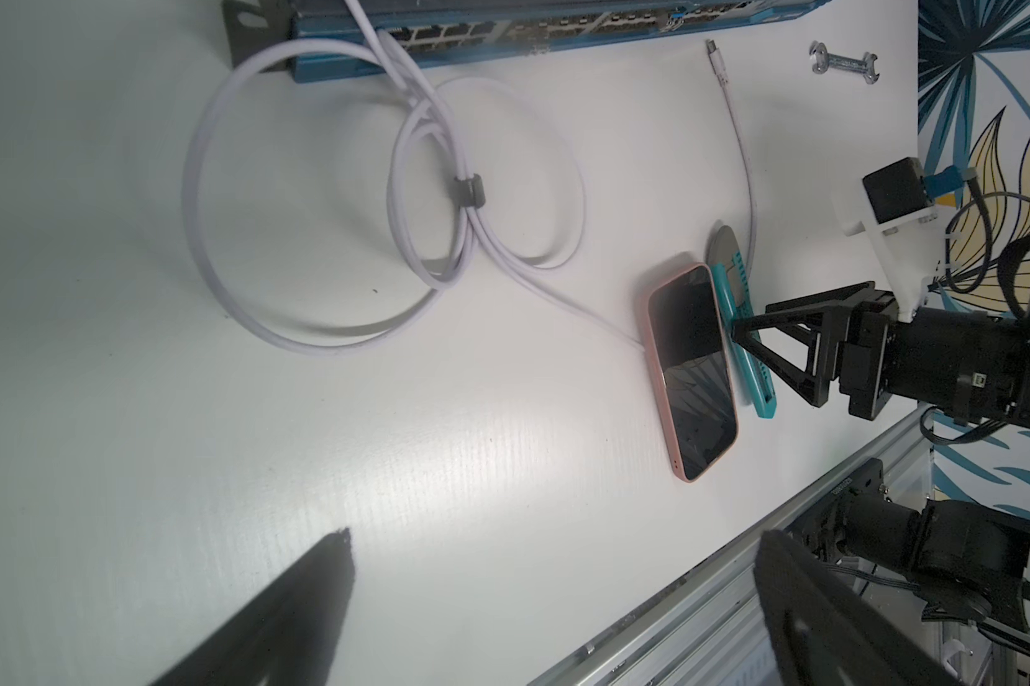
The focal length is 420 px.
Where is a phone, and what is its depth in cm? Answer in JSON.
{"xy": [679, 306], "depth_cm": 30.5}
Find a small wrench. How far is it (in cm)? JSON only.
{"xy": [824, 61], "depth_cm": 42.4}
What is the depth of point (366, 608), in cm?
20.3
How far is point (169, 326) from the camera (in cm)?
16.1
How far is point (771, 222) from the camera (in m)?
0.387
